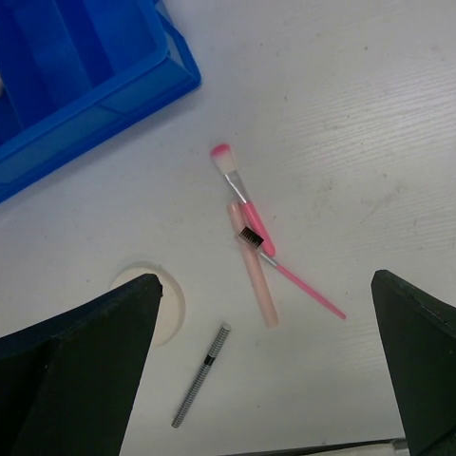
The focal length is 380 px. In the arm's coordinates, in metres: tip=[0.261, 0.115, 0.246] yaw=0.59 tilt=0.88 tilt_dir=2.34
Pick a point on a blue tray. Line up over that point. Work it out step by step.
Blue tray: at (87, 66)
Spot straight below the gripper: (323, 247)
Offset right in the picture ≈ -0.213 m
Offset up in the picture ≈ 0.175 m
Picture right, in the arm's axes = (cos(yaw), sin(yaw)) = (cos(0.59), sin(0.59)) = (0.831, 0.556)
Picture up, in the arm's axes = (-sin(yaw), cos(yaw)) = (-0.556, 0.831)
Move = offset right · picture right + offset up · picture up = -0.213 · (0.831, 0.556) + 0.175 · (-0.556, 0.831) = (-0.274, 0.027) m
New position = tip + move = (0.261, 0.115) + (-0.274, 0.027) = (-0.013, 0.142) m
Distance to move = √((-0.274)² + 0.027²) = 0.275 m
Lined up before the move (within 0.02 m)? 0.275 ≥ 0.02, so no
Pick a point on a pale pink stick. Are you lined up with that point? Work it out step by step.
Pale pink stick: at (250, 256)
Spot straight below the gripper: (323, 247)
Offset right in the picture ≈ -0.073 m
Offset up in the picture ≈ -0.008 m
Picture right, in the arm's axes = (cos(yaw), sin(yaw)) = (cos(0.59), sin(0.59)) = (0.831, 0.556)
Picture up, in the arm's axes = (-sin(yaw), cos(yaw)) = (-0.556, 0.831)
Move = offset right · picture right + offset up · picture up = -0.073 · (0.831, 0.556) + (-0.008) · (-0.556, 0.831) = (-0.056, -0.047) m
New position = tip + move = (0.261, 0.115) + (-0.056, -0.047) = (0.205, 0.068) m
Distance to move = √((-0.056)² + (-0.047)²) = 0.073 m
Lined up (within 0.02 m)? 0.073 ≥ 0.02, so no
